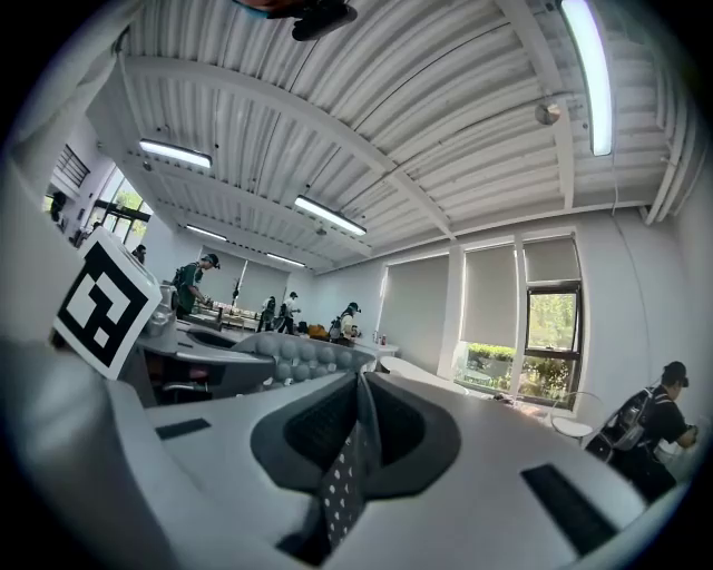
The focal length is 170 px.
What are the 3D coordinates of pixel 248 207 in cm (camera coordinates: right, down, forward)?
(-223.2, -162.5, 282.2)

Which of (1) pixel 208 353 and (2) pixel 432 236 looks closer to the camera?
(1) pixel 208 353

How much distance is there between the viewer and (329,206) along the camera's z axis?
2.576m

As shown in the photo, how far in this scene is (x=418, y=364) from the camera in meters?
2.561

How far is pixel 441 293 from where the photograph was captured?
258.1cm

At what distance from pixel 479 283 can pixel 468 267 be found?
12.34 inches

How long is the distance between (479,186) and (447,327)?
1946mm

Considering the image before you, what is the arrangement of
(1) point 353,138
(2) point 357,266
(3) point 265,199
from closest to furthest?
1. (1) point 353,138
2. (3) point 265,199
3. (2) point 357,266

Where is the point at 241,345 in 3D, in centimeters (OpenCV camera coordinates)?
(-12.1, 5.8, 14.5)

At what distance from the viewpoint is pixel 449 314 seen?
2.324 meters

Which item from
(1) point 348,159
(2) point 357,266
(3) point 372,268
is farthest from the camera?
(2) point 357,266

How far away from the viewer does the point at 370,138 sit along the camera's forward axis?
137.2 centimetres

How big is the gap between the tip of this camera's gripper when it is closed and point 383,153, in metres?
2.082

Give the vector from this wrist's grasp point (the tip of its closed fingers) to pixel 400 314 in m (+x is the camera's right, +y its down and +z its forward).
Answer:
(0.768, 0.441, 3.035)

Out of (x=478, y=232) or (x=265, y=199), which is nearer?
(x=478, y=232)

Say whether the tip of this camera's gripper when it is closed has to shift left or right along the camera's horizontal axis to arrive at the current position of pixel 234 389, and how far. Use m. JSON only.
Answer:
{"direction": "left", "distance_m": 0.096}

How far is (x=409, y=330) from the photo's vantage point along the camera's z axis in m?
2.889

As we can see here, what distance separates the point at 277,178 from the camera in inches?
80.44

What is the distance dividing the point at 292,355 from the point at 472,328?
259.7 centimetres

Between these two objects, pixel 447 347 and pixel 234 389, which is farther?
pixel 447 347

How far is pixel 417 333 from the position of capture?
274.9 centimetres

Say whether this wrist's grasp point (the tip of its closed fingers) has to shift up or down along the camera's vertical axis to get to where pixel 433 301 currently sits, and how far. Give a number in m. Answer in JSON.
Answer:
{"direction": "down", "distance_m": 0.154}

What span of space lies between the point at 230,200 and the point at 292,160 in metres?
1.919

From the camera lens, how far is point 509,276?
72.39 inches

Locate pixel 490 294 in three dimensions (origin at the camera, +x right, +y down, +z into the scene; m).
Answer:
(1.813, 0.080, 2.010)

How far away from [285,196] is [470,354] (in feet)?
12.276

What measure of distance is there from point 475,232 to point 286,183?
293.2cm
